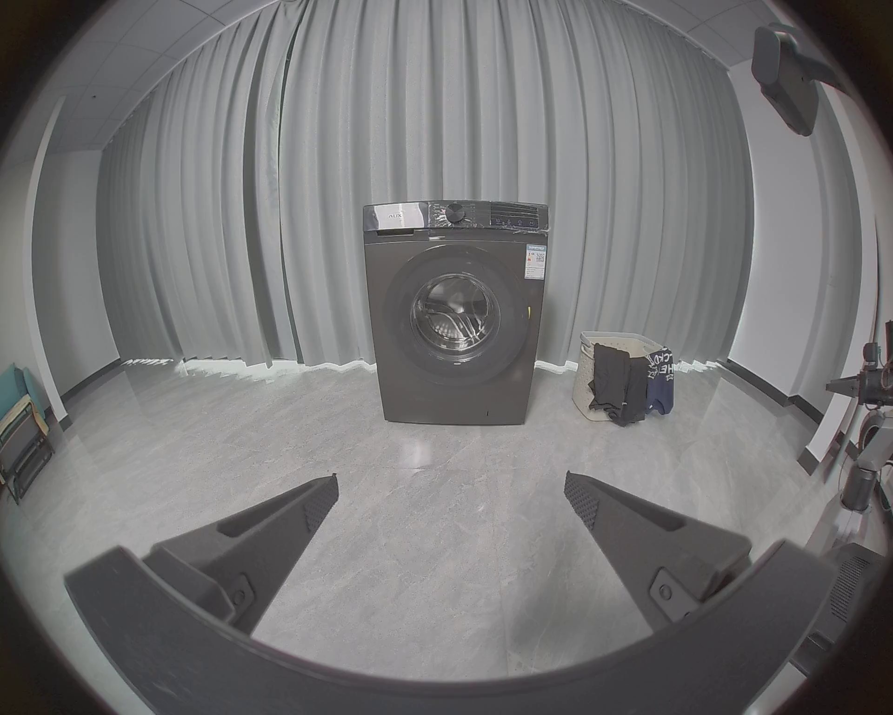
> For the dark grey washing machine seen at 454,272 to reach the location of the cream laundry basket seen at 634,343, what distances along the camera's left/right, up/down and forward/back are needed?
933 millimeters right, then 196 millimeters down, then 316 millimeters forward
> I'm curious, is the dark grey washing machine seen at 454,272 narrower than 400 millimeters? Yes or no?
no
